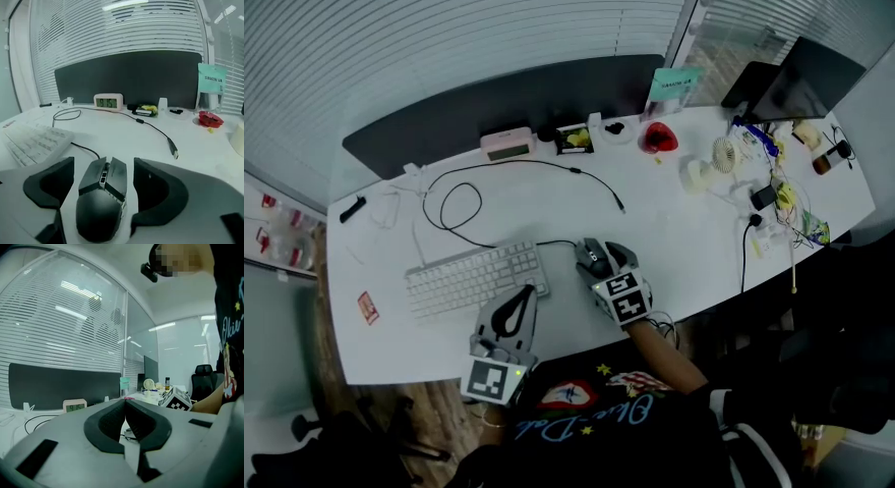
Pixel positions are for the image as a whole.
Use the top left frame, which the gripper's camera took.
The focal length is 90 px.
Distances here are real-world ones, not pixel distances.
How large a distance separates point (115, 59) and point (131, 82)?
0.406ft

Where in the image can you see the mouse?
(100, 211)

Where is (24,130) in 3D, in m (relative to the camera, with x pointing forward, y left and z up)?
(0.178, 0.286, -0.035)

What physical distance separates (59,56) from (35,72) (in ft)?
1.214

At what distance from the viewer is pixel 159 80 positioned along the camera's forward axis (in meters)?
0.354

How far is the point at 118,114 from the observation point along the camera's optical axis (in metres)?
0.377

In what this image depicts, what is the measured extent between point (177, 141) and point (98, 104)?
1.135 ft

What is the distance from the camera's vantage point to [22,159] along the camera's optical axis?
11.0 cm

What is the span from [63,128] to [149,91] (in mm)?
374

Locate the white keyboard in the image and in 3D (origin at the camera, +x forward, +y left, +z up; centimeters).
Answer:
(35, 139), at (15.9, 20.6, -4.8)

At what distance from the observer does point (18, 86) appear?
77.4cm

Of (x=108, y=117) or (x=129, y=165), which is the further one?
(x=108, y=117)

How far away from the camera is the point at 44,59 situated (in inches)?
18.11

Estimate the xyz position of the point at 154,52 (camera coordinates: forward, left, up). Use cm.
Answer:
(30.7, -14.4, 26.6)

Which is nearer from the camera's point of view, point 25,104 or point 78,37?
point 78,37

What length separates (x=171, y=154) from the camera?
18.9 cm

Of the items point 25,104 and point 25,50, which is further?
point 25,104

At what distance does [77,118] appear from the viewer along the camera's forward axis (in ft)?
1.168

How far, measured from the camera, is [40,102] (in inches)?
25.36
